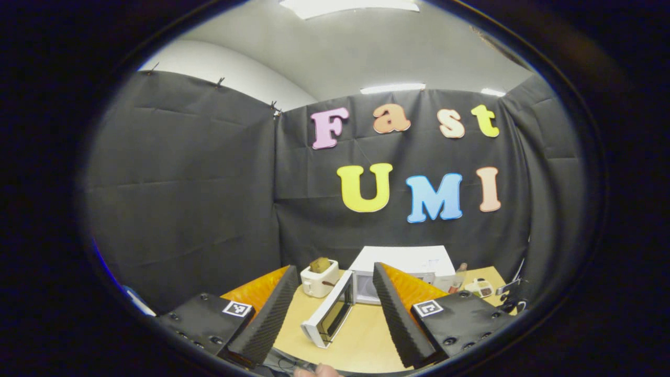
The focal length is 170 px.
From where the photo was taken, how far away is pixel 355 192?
1082mm

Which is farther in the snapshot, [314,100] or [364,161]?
[314,100]

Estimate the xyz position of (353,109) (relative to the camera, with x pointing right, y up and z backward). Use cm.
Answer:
(13.2, 71.8, -114.3)

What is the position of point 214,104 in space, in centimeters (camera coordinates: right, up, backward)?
(-84.8, 69.3, -77.8)

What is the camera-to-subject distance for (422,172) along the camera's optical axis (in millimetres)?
958

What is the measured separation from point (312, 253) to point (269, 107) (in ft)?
4.90

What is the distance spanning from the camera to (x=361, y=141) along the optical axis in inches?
43.42

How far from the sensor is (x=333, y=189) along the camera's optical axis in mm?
1131

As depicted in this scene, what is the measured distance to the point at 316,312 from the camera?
1.208 ft

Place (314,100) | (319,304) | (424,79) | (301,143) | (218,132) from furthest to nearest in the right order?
(314,100)
(424,79)
(301,143)
(218,132)
(319,304)

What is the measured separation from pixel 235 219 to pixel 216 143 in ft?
1.89

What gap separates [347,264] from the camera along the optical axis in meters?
1.07

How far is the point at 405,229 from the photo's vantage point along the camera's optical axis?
3.246 feet

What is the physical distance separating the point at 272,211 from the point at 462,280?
1299 millimetres

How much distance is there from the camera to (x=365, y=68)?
2.01m

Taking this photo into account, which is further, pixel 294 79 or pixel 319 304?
pixel 294 79

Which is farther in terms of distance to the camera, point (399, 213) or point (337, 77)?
point (337, 77)

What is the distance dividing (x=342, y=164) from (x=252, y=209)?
2.353 ft

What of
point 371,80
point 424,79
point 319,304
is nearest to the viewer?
point 319,304

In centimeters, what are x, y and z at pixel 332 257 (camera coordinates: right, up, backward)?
(-2.7, -52.3, -109.9)

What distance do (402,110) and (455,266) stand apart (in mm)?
1306

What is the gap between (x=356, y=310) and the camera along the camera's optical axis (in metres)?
0.59

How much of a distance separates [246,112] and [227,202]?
0.82m
